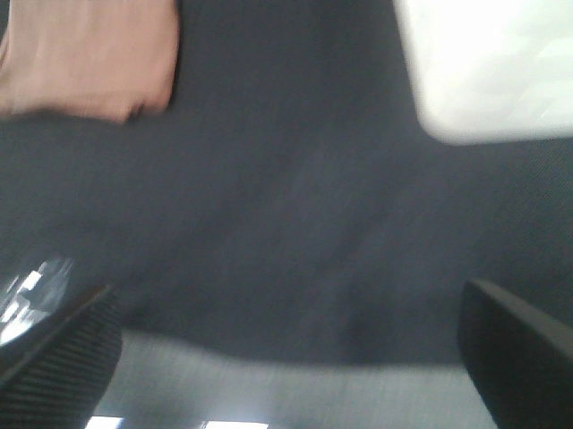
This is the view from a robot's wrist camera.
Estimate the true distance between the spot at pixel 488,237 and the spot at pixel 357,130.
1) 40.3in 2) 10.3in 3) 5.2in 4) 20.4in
3) 5.2in
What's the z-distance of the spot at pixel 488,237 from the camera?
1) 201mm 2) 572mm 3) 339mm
3) 339mm
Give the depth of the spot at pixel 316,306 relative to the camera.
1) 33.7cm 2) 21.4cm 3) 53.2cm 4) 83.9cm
1) 33.7cm
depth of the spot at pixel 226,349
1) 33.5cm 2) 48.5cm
1) 33.5cm
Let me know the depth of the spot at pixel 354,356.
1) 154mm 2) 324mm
2) 324mm
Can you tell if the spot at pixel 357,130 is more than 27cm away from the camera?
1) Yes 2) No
1) Yes
